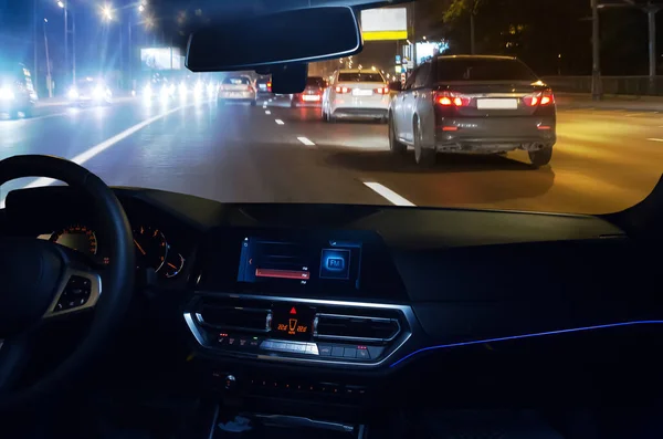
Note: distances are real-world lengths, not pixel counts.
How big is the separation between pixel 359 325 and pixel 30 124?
25.0 meters

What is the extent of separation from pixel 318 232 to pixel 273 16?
0.78 meters

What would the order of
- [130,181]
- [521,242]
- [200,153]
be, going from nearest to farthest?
[521,242] < [130,181] < [200,153]

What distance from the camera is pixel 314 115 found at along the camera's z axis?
101 ft

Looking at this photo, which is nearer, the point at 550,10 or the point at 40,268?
the point at 40,268

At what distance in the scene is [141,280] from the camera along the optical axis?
331cm

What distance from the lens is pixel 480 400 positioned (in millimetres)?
2990

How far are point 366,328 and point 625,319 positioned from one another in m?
0.84

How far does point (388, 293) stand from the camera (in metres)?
3.04

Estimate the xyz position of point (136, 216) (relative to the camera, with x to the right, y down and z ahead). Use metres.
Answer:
(-0.78, -0.01, 3.67)

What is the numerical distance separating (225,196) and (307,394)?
7146mm

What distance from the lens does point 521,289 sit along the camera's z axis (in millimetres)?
3020

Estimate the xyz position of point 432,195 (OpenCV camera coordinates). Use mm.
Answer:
(1105, -266, 9984)

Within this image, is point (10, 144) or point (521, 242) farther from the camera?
point (10, 144)

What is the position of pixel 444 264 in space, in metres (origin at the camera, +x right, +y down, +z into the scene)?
(0.39, 0.15, 3.12)

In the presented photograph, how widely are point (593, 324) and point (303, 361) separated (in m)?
0.95

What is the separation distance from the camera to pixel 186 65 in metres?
3.44

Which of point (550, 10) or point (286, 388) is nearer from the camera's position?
point (286, 388)

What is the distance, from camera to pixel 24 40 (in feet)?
169

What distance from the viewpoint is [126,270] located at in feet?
9.08

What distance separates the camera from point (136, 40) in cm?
860

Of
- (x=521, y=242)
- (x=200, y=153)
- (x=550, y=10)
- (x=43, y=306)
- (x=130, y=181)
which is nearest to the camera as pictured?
(x=43, y=306)

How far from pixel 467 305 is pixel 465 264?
0.16 m
